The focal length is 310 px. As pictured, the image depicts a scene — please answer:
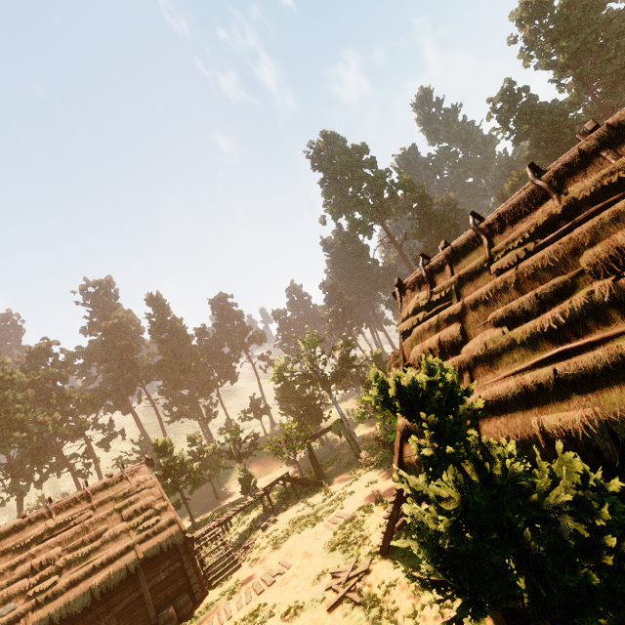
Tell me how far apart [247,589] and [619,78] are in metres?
70.7

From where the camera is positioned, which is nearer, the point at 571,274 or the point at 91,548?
the point at 571,274

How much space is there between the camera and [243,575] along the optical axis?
52.7ft

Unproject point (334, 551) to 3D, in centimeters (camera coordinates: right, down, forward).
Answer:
(93, 1014, 1327)

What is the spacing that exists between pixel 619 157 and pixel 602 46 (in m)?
59.6

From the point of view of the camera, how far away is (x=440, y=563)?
3.40 m

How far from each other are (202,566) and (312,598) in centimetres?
1124

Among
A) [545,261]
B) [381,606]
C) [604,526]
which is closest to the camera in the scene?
[604,526]

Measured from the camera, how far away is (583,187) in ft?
21.3

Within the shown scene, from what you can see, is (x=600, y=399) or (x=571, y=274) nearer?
(x=600, y=399)

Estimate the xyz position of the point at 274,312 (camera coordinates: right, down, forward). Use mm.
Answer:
(-8783, -114, 73000)

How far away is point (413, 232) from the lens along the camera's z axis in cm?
6072

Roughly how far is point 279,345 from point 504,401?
219 ft

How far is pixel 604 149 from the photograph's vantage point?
6594mm

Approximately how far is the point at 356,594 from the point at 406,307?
9.16 m

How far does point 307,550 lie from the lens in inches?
575

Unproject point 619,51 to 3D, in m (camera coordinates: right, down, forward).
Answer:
(39.28, -33.41, 39.97)

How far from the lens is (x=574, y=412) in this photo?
4812mm

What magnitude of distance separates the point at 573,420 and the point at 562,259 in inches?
127

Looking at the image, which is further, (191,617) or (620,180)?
(191,617)

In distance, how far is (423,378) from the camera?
376 cm

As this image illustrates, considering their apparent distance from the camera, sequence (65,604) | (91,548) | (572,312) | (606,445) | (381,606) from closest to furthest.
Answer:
(606,445), (572,312), (381,606), (65,604), (91,548)

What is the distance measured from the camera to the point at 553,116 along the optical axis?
48.6 meters
